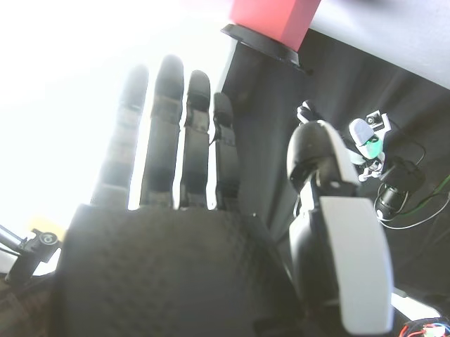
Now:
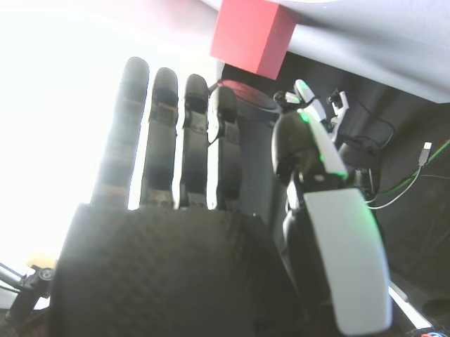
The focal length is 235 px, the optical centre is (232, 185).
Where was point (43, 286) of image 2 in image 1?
[44, 250]
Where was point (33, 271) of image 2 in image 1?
[33, 235]
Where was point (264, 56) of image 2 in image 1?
[289, 21]
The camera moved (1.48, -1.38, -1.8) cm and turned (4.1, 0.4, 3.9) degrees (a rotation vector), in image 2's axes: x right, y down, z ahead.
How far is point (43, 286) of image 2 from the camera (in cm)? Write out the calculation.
Same point in image 1: (44, 250)
Lens distortion: too large to triangulate
Estimated depth ≈ 29.6 cm
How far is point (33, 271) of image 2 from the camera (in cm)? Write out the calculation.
Same point in image 1: (33, 235)
Lens distortion: too large to triangulate
Estimated depth ≈ 30.4 cm
